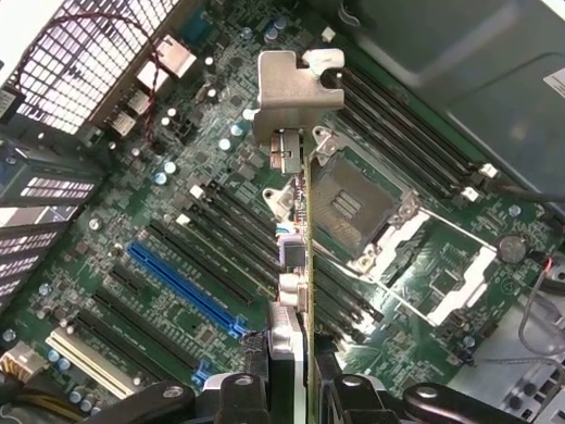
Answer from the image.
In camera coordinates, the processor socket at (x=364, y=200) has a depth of 0.30 metres.
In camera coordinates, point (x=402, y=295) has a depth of 0.31 metres.
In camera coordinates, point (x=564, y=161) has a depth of 0.26 metres.
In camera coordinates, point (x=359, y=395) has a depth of 0.11 metres.
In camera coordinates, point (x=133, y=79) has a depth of 0.27 metres.
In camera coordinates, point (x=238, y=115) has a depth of 0.30 metres.
